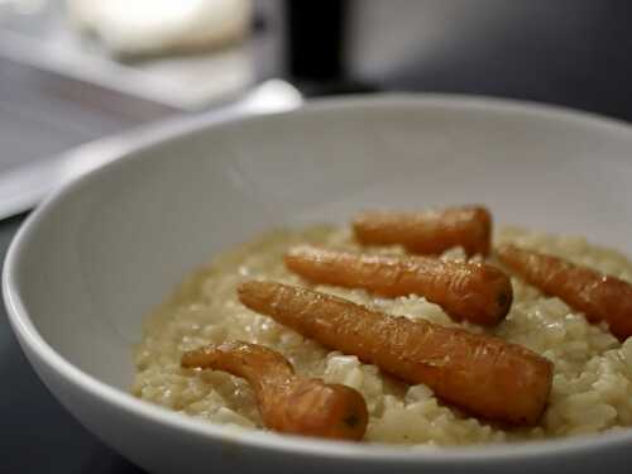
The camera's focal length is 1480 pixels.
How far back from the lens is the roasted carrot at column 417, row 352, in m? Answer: roughly 0.38 meters
